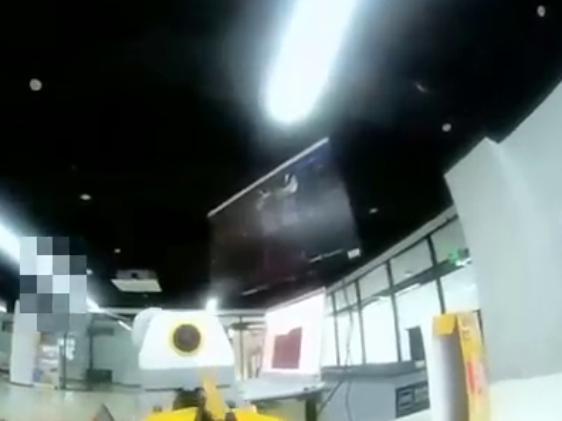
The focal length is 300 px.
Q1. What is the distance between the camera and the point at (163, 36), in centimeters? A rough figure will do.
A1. Approximately 163 centimeters.

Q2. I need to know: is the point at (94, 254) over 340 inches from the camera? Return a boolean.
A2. False

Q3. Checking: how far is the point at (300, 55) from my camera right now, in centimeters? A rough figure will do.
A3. Approximately 169 centimeters.

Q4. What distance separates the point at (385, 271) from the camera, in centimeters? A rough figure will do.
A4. Approximately 481 centimeters.

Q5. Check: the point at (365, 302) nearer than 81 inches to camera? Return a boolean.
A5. False

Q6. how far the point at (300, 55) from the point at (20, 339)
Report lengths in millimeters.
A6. Approximately 5853 millimeters.

